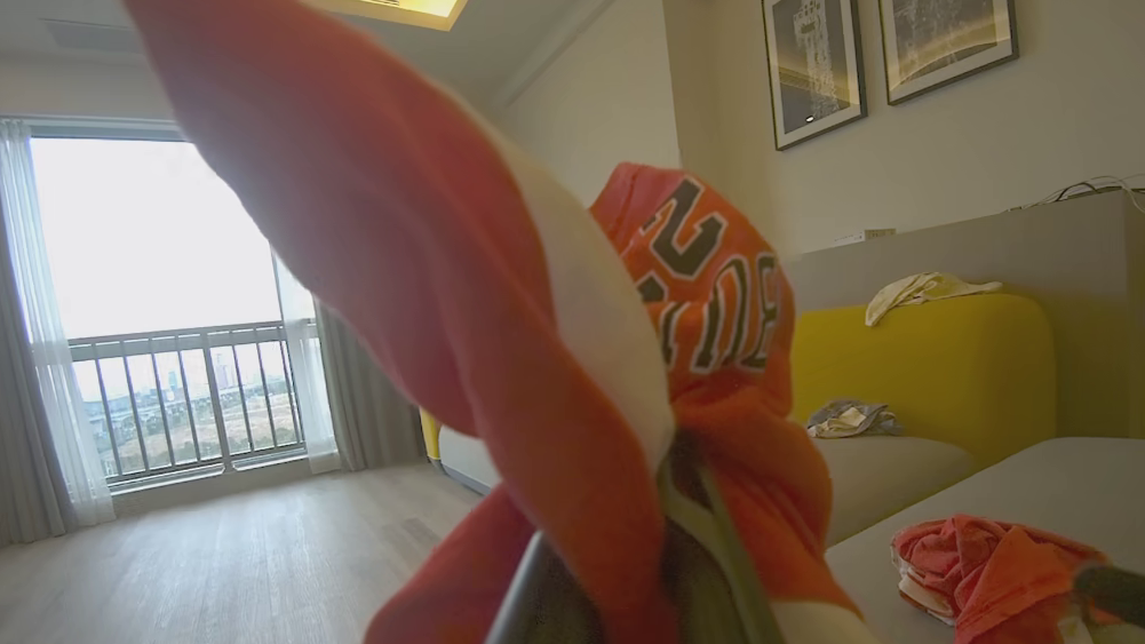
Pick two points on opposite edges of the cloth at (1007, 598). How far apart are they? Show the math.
True size ≈ 14.6 cm
Endpoints: (901, 589), (1075, 605)
Size in the image = √((1075 - 901)² + (605 - 589)²) = 175 px
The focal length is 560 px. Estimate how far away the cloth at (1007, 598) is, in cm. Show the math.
Distance = focal length × true size / size in the image = 560 × 14.6 / 175 = 46.7 cm
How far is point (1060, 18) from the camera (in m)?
1.36
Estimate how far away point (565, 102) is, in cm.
270.4
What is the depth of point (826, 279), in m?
1.71
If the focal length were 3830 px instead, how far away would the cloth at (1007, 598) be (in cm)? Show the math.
Distance = focal length × true size / size in the image = 3830 × 14.6 / 175 = 319.5 cm
